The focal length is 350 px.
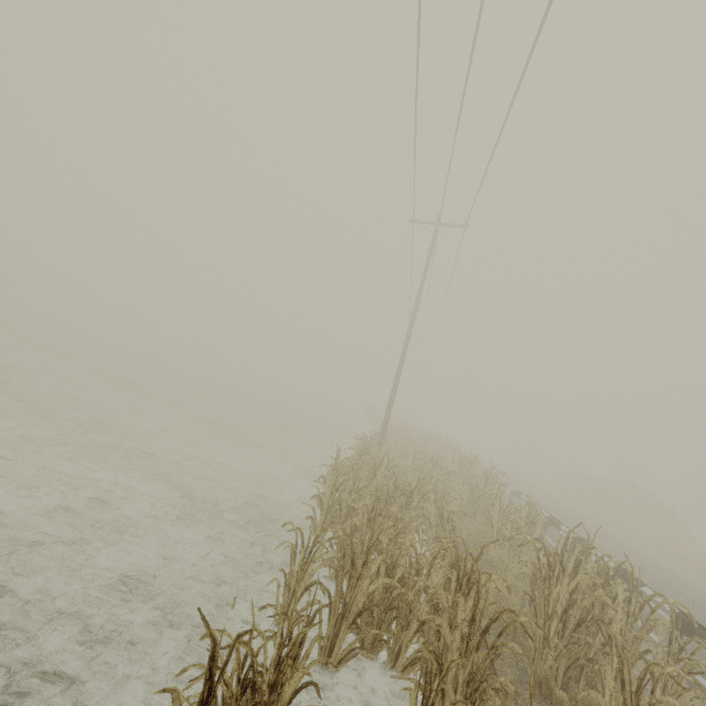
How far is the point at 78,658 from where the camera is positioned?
3.38m

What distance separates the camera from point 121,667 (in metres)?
3.42

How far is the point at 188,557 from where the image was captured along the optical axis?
542cm

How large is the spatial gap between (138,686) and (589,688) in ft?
16.6

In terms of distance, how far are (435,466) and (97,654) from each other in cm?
974

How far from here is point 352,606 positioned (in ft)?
12.9

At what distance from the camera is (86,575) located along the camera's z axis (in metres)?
4.41

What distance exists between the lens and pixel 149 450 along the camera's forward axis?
30.4 ft

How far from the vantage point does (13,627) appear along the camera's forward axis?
3463mm

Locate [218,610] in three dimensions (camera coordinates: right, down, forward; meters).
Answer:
(-1.73, 3.33, 4.57)

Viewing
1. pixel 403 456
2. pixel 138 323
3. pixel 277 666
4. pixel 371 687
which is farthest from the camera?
pixel 138 323

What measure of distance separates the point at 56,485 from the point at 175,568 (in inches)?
116

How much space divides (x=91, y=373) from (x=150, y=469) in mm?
11453

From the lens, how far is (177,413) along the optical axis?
14.4 metres

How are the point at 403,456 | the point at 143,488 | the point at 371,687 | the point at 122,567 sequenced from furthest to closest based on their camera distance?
the point at 403,456, the point at 143,488, the point at 122,567, the point at 371,687

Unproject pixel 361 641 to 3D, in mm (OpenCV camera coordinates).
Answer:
(104, 3617, 4426)

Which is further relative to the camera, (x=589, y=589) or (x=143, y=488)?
(x=143, y=488)

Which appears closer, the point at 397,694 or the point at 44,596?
the point at 44,596

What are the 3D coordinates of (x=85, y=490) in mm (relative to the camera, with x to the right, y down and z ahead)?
(-4807, 2468, 6344)

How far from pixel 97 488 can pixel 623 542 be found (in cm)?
2189

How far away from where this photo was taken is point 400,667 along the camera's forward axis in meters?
4.22

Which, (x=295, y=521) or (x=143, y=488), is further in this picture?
(x=295, y=521)
